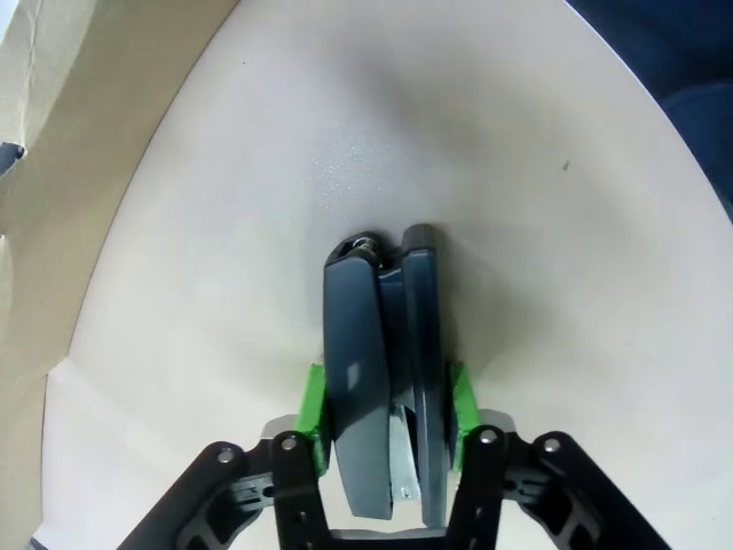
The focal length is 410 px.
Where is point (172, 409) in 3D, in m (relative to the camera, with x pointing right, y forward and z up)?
(-0.093, 0.175, -0.061)

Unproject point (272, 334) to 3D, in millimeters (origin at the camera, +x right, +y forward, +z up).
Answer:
(-37, 157, -20)

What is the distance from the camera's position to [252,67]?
125mm

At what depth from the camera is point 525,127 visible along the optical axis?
0.125m

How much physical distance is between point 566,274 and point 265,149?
0.385 feet

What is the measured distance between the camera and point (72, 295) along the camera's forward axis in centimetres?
14.5

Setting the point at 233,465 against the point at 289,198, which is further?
the point at 289,198

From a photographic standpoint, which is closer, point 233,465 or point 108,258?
point 233,465

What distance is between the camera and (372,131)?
0.130 m

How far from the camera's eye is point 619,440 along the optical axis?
164 mm

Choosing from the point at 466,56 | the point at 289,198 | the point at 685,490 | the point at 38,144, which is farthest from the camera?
the point at 685,490

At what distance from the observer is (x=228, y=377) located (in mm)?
166

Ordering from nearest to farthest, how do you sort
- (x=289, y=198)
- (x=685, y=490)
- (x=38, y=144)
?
(x=38, y=144), (x=289, y=198), (x=685, y=490)

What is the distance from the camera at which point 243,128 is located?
132 millimetres

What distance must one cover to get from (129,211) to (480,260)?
0.449 feet

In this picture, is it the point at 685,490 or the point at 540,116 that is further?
the point at 685,490

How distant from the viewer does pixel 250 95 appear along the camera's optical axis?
128 mm

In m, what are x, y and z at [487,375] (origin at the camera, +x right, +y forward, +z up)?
(0.048, 0.156, -0.037)

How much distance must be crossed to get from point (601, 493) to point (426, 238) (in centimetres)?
8.9

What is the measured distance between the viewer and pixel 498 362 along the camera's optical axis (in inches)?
6.06

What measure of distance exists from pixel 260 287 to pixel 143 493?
0.167 metres

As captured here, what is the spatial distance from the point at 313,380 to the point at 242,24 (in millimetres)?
128

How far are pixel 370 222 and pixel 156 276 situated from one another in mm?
90
